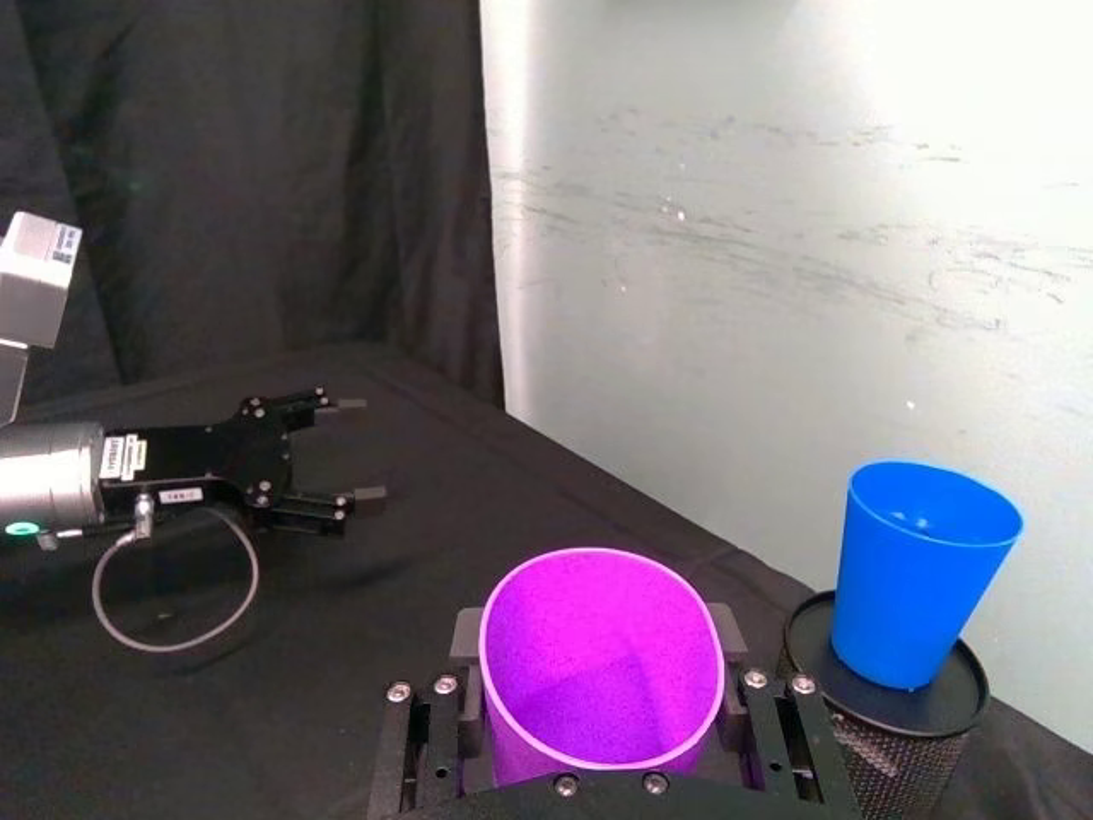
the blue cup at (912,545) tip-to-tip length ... 96 mm
